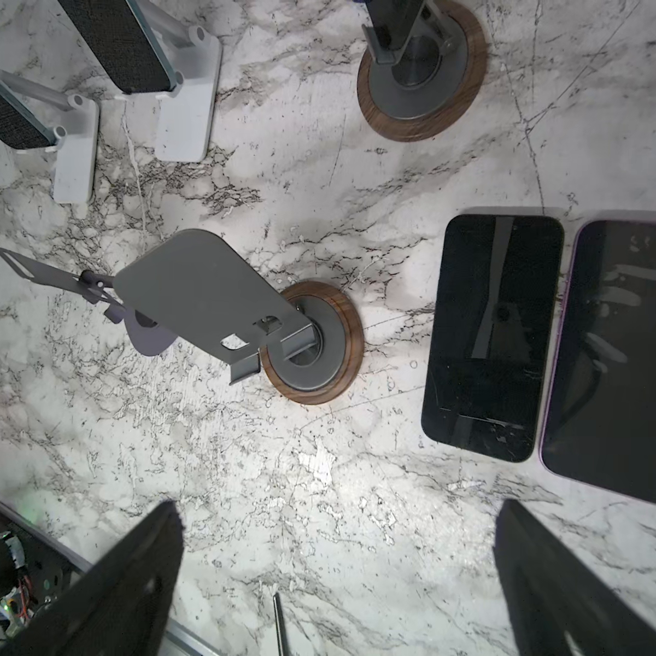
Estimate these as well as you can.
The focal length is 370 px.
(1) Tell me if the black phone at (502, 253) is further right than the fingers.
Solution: Yes
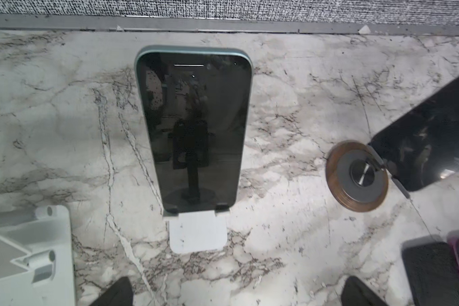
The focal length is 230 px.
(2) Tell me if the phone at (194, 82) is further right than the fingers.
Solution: No
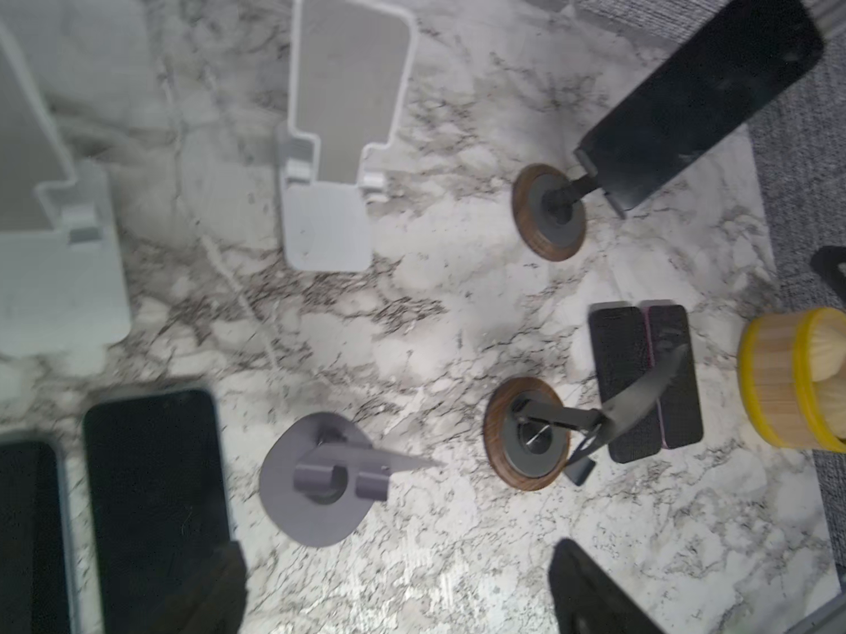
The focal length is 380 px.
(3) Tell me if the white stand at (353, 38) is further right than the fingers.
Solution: No
